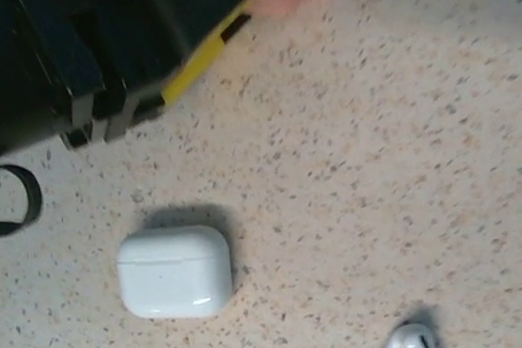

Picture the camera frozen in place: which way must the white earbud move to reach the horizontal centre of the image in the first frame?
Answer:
left
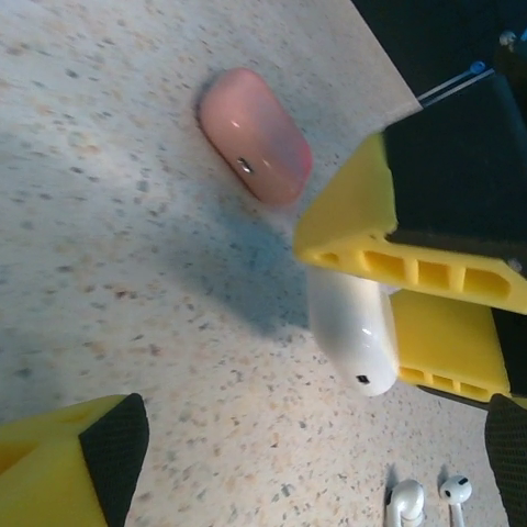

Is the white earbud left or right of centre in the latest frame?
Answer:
right
